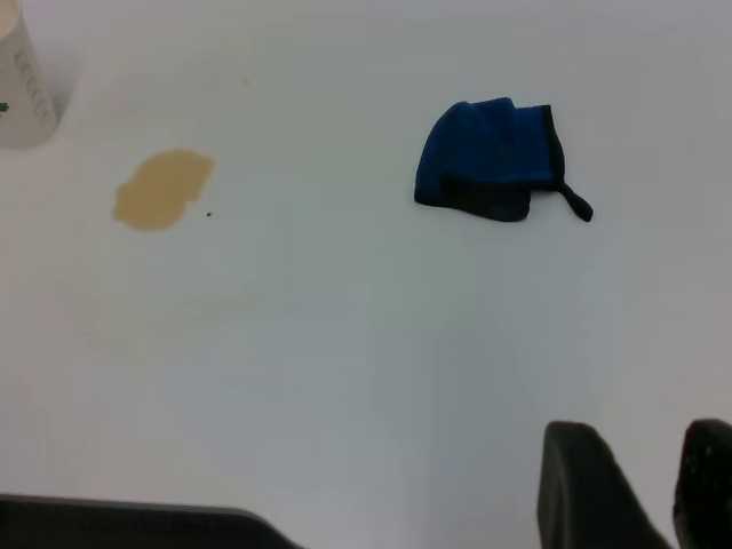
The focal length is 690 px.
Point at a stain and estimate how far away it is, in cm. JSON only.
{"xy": [164, 189], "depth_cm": 62.3}
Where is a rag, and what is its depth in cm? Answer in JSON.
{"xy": [491, 160], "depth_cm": 60.9}
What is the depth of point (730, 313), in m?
0.536
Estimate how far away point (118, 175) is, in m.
0.633
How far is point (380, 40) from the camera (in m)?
0.720
